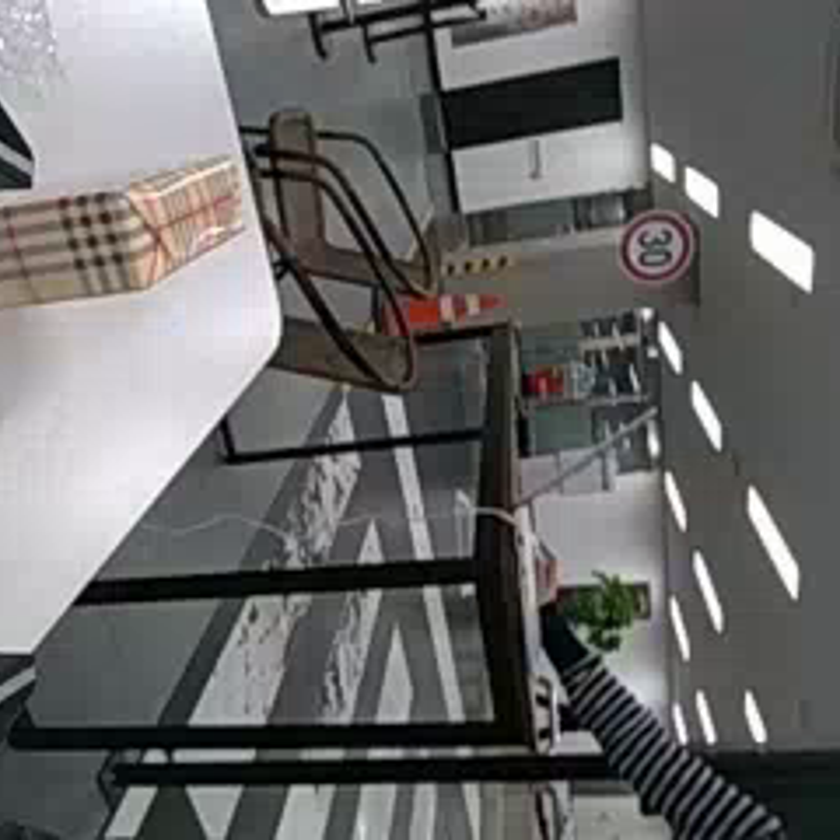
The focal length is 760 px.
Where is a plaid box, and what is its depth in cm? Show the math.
Location: (96, 243)
Endpoints: (28, 203), (48, 303)
Size in pixels = sqrt((48 - 28)^2 + (303 - 203)^2) = 102 px
True size ≈ 2.9 cm
Depth = focal length * true size / size in pixels = 760 * 2.9 / 102 = 21.6 cm
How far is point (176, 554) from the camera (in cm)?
214.0
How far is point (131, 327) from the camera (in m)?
0.420
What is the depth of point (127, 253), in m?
0.221
